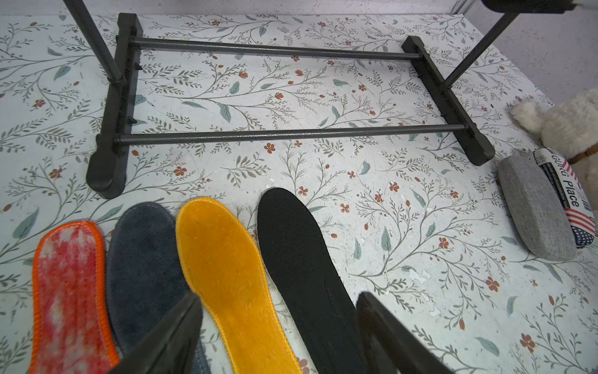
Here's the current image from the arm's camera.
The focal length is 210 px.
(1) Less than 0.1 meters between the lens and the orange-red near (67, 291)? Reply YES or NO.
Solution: NO
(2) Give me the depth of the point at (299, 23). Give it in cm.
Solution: 45.5 centimeters
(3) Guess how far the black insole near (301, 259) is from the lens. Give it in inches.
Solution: 9.6 inches
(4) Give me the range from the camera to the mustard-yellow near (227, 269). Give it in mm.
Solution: 225 millimeters
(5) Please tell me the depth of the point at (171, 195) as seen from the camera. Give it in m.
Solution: 0.259 meters
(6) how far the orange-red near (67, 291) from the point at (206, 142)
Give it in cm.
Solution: 20.4 centimeters
